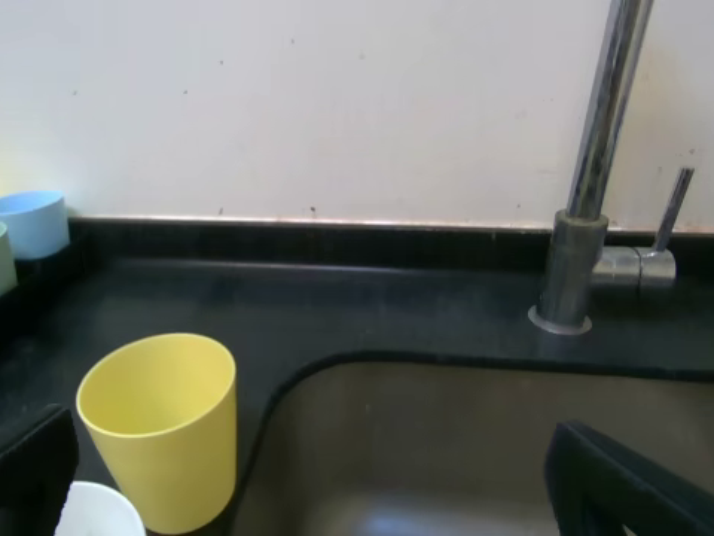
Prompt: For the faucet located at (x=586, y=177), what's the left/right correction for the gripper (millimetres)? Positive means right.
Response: +203

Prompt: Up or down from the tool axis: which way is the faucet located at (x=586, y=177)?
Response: down

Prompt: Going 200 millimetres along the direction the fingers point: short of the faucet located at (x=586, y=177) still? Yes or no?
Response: Yes

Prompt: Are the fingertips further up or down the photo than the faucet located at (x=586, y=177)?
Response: Down

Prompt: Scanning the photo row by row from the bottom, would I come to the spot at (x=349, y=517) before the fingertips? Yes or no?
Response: Yes

